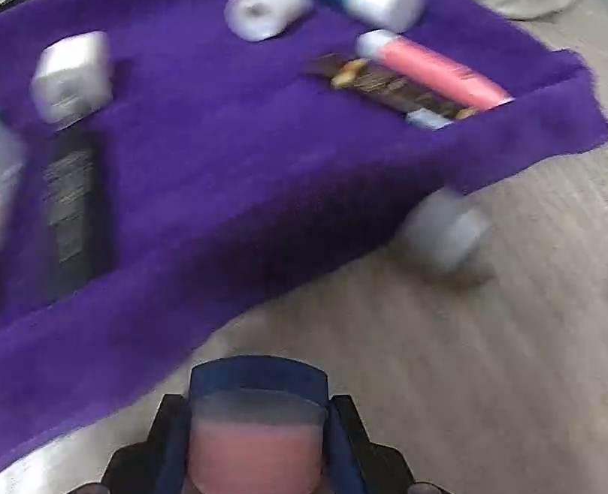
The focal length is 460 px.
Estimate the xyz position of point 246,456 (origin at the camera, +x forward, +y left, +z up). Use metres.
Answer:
(0.102, 0.013, -0.050)

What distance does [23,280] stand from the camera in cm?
13.6

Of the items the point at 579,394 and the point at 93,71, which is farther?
the point at 93,71

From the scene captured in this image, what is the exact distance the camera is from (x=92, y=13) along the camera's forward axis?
0.220 metres

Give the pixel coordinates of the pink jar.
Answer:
(252, 456)

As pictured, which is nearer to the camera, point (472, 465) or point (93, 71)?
point (472, 465)

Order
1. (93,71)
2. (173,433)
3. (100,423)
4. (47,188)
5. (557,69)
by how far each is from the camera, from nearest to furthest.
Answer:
(173,433) < (100,423) < (47,188) < (93,71) < (557,69)

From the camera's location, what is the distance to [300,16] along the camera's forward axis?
0.780ft

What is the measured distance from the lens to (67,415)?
11.0 cm

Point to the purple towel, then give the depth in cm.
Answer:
[189, 189], 16.5 cm

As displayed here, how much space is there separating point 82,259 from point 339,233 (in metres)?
0.081

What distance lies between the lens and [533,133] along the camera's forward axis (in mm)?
179

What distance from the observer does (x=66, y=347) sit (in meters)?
0.100

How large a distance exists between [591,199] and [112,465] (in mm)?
223

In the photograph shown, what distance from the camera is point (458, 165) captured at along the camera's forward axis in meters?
0.160

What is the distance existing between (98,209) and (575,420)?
0.179 m

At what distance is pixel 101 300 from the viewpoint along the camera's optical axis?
0.102 m

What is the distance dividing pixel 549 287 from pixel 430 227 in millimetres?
58

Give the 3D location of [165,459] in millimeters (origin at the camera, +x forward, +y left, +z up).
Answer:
(85, 28, -44)
